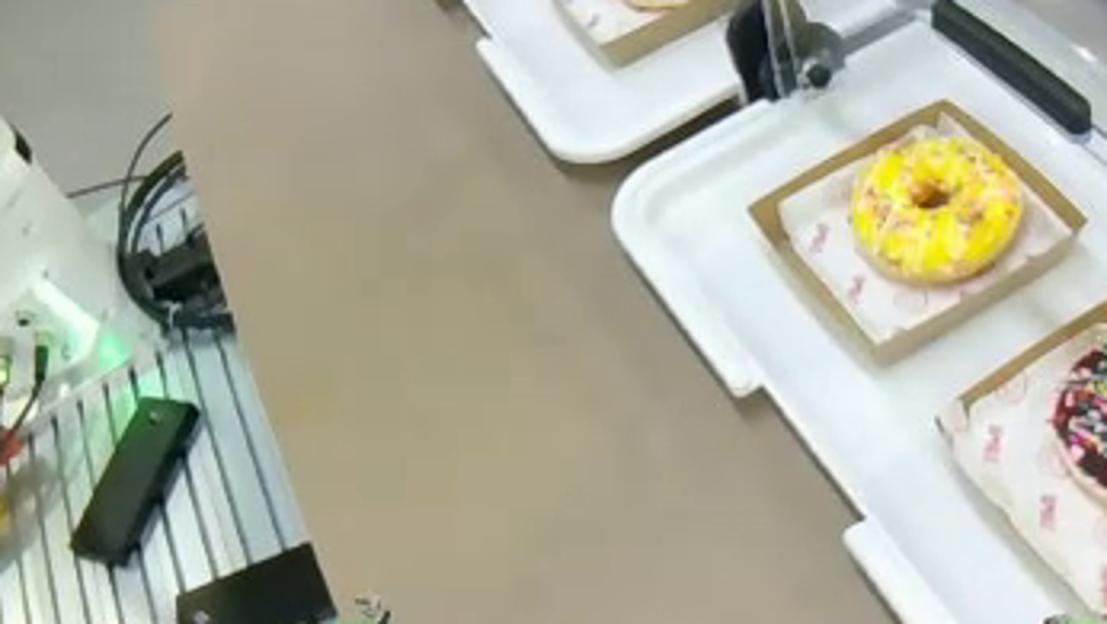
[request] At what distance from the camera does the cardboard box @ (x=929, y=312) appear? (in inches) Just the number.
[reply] 24.1
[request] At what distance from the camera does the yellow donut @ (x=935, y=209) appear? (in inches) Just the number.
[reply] 25.4
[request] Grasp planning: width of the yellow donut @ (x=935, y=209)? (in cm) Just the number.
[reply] 9.4
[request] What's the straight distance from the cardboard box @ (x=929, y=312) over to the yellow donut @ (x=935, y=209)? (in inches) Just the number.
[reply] 2.7
